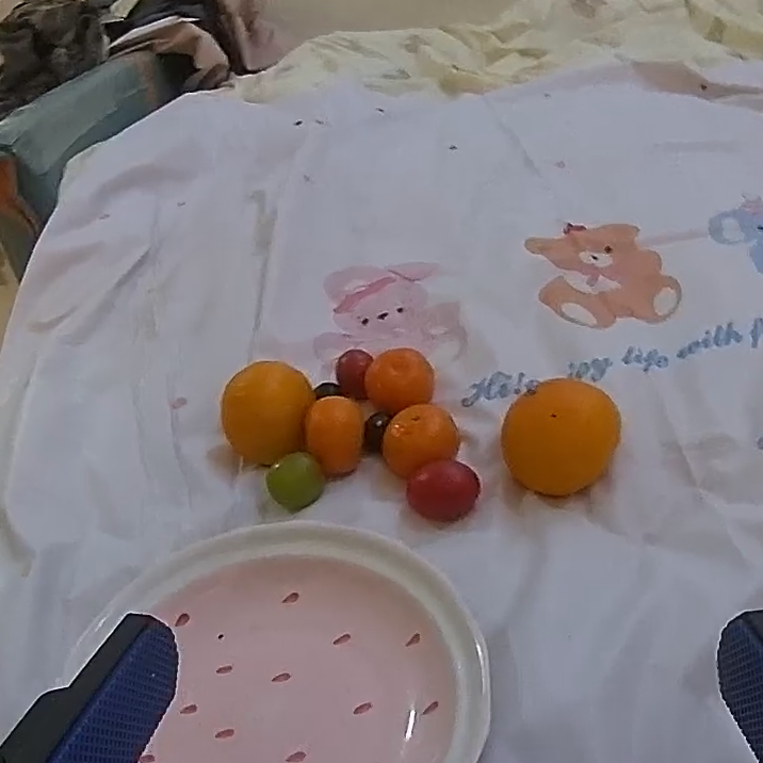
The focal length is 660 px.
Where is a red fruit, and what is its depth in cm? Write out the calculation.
Position in the image: (442, 489)
Edges: (419, 514), (468, 465)
Apparent size = √((468 − 419)² + (514 − 465)²) = 69 px
Actual size ≈ 3.6 cm
Depth = focal length × actual size / apparent size = 660 × 3.6 / 69 = 34.4 cm
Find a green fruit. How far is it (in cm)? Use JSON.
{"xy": [294, 480], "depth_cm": 35.6}
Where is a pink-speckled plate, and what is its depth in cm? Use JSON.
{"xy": [318, 740], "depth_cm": 25.6}
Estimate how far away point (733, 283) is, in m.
0.439
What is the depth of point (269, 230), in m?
0.587
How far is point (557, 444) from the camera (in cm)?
33.1
